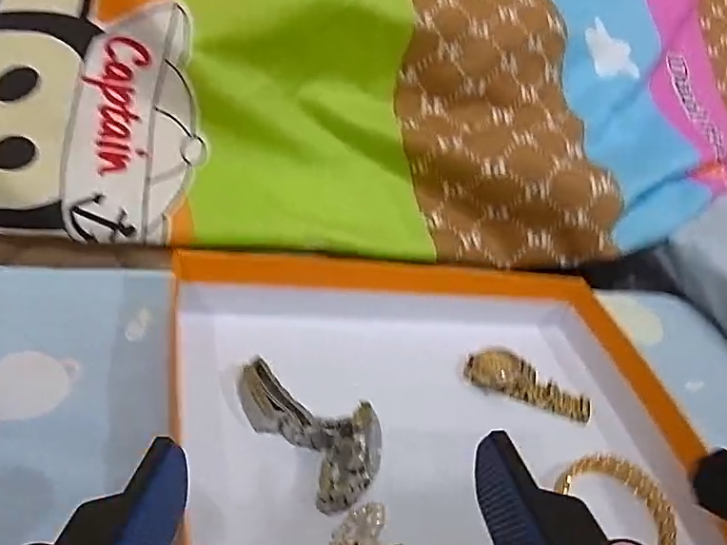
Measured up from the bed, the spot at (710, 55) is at 15.8 cm.
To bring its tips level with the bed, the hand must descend 6.1 cm.
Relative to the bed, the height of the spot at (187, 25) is 8.3 cm.
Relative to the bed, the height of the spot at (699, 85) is 12.4 cm.
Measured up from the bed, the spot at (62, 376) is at 0.0 cm.
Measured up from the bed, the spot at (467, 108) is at 5.7 cm.
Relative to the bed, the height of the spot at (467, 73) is 8.0 cm.
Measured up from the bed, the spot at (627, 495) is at 0.0 cm.
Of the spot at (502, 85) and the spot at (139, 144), the spot at (502, 85) is higher.
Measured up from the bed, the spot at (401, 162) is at 2.0 cm.
